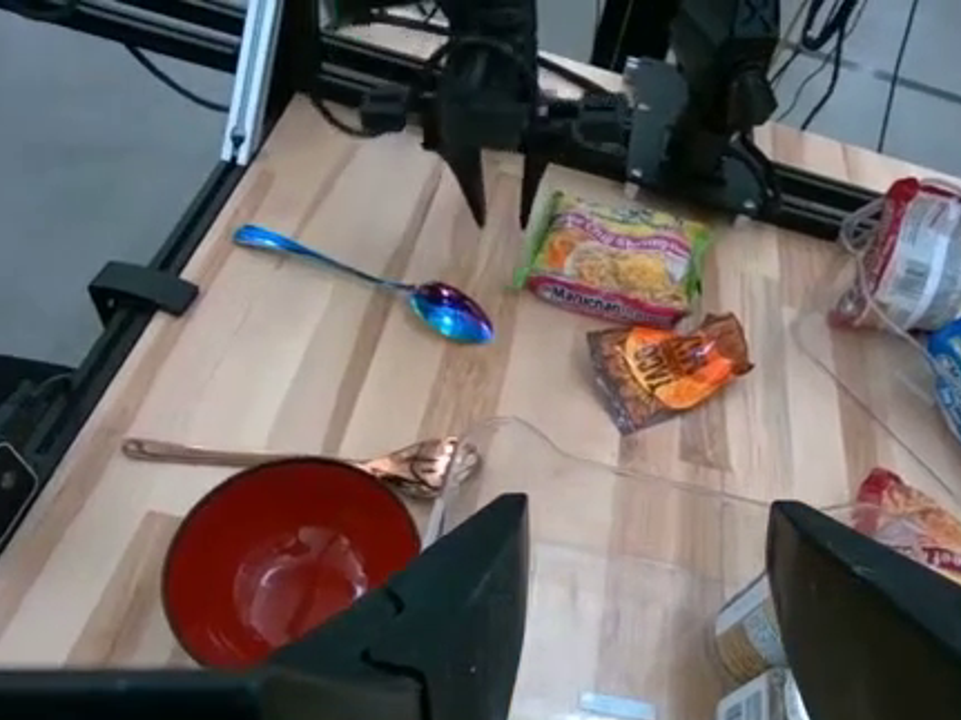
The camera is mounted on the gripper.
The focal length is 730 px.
| lateral gap from the fingertips to the spoon at 442,304 | Left 11 cm |
| the spoon at 442,304 offset from the jaw tips along pointing direction | 41 cm |
